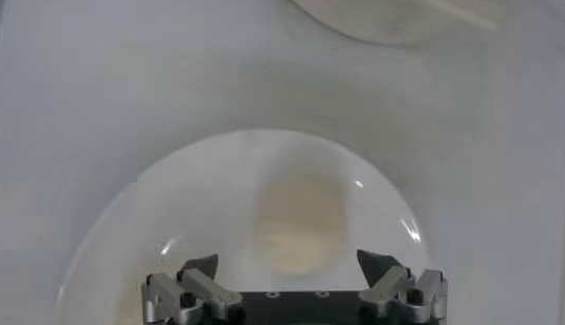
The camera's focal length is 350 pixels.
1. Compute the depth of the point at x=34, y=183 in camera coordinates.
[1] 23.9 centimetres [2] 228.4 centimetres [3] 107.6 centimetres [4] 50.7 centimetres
1
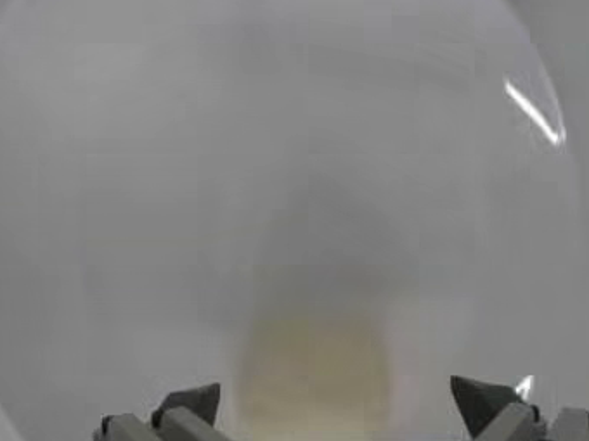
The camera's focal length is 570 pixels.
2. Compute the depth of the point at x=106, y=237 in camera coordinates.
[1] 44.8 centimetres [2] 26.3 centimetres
2
